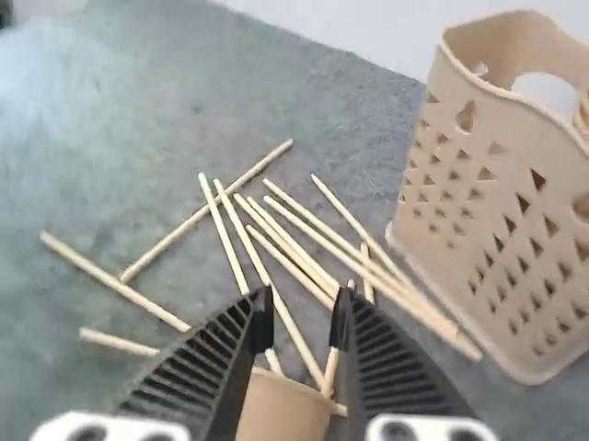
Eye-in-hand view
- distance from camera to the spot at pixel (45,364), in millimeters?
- 248 millimeters
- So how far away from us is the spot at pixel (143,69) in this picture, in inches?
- 17.4 inches
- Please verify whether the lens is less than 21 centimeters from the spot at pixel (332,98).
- no
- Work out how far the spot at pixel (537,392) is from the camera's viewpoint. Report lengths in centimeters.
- 24.5 centimeters
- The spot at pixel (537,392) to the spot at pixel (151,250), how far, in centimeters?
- 26.5 centimeters
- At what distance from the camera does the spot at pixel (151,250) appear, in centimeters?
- 29.8 centimeters
